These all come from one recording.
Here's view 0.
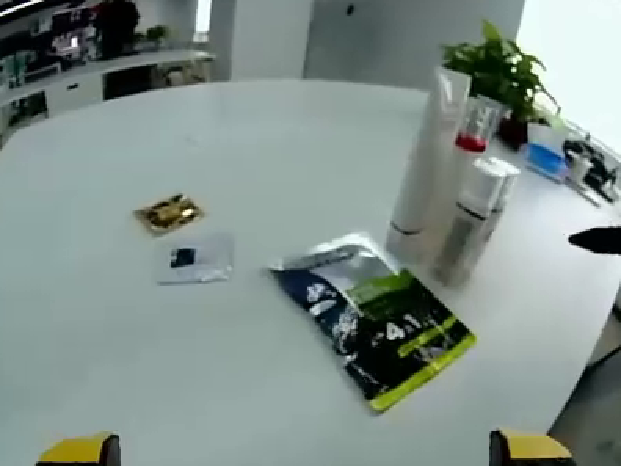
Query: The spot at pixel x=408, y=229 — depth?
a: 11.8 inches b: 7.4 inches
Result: a
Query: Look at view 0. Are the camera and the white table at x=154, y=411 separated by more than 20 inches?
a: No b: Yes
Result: a
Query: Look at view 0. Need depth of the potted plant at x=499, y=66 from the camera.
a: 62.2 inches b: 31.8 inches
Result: b
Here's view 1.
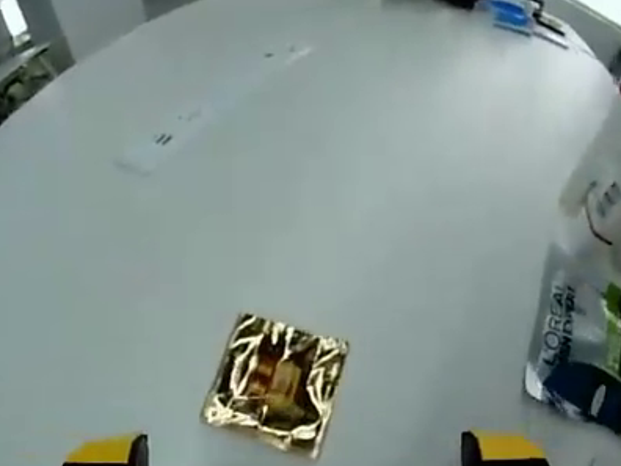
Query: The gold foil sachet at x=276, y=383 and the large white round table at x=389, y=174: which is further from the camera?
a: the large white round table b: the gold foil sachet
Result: a
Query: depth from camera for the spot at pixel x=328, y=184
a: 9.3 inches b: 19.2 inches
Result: a
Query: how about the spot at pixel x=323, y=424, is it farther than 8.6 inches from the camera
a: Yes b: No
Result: b
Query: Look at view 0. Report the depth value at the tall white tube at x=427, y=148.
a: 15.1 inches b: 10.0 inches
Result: b
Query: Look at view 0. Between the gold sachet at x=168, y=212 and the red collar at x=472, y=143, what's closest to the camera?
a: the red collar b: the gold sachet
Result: a
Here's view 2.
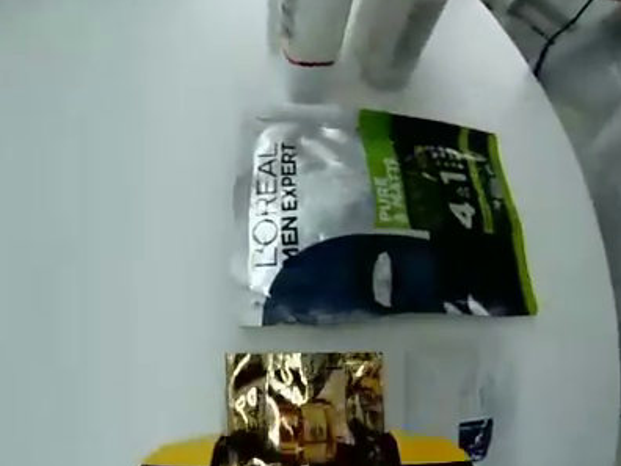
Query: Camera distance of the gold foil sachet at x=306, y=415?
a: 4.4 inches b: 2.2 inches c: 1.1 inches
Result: a
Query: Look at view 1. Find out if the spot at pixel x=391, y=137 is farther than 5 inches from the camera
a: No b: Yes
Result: b
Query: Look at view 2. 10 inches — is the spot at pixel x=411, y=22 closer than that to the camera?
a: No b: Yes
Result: b
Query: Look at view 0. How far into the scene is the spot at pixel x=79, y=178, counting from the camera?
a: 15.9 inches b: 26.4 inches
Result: a
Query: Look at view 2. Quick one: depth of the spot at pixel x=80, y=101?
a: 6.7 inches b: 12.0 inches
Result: a
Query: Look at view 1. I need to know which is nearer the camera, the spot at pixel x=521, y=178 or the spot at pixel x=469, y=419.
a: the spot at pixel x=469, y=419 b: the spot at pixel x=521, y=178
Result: a
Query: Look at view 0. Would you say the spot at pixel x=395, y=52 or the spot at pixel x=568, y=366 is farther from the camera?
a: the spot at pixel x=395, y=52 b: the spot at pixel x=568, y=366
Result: a
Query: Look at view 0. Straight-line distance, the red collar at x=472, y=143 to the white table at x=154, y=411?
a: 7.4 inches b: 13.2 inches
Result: b
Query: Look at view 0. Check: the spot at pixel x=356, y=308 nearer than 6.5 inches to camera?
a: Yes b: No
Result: b
